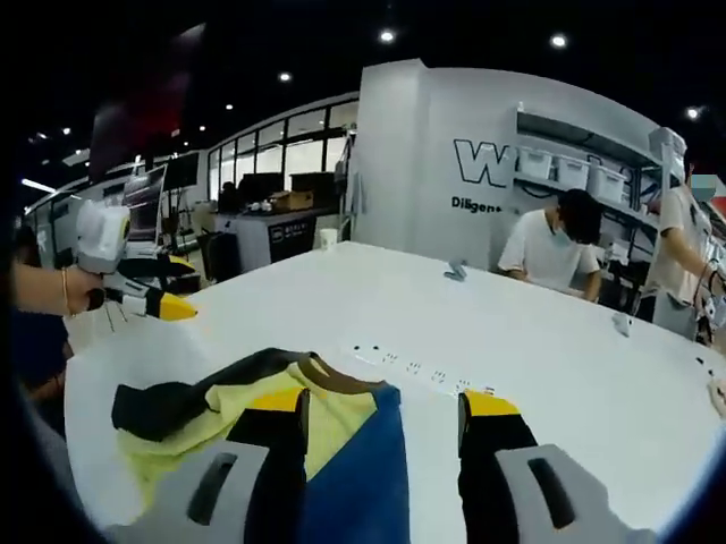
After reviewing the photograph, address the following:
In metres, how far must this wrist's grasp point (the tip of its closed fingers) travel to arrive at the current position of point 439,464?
0.155

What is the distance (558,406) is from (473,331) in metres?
0.231

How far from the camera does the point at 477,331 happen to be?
0.440 meters

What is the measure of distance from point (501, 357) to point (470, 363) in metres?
0.067

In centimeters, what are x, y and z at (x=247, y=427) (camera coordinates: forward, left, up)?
(6.7, 4.7, -5.3)

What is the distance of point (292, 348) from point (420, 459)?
26.3 centimetres

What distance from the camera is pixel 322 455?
191mm

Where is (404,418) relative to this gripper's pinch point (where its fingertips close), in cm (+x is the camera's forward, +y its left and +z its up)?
(12.3, -2.4, -10.6)

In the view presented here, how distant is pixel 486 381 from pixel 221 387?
36.8cm

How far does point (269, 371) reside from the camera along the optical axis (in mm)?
290

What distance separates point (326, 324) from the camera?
1.467ft

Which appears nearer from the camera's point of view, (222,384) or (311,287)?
(222,384)

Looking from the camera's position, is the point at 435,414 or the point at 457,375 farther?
the point at 457,375

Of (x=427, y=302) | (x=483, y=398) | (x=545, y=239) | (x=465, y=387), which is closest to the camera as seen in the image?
(x=483, y=398)

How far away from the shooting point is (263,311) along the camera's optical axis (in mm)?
479

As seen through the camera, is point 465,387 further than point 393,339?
No

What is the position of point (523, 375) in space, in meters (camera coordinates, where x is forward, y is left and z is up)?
(0.308, -0.237, -0.148)

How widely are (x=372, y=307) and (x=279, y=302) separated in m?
0.216

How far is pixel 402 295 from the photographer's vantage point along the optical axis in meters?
0.591

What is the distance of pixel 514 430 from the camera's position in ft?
0.201

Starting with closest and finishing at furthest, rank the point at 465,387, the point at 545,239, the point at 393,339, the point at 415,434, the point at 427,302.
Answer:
the point at 415,434, the point at 465,387, the point at 393,339, the point at 427,302, the point at 545,239

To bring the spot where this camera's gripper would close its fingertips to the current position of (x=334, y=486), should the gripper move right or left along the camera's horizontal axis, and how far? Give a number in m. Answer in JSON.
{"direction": "left", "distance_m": 0.048}

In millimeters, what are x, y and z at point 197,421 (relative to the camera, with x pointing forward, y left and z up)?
(193, 213, -167)

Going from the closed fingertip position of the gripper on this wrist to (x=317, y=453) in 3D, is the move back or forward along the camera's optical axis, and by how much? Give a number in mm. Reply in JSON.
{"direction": "forward", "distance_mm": 64}

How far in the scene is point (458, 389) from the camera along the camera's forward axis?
29.6 cm

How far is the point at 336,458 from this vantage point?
0.619 ft

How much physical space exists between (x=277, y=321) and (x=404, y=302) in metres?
0.286
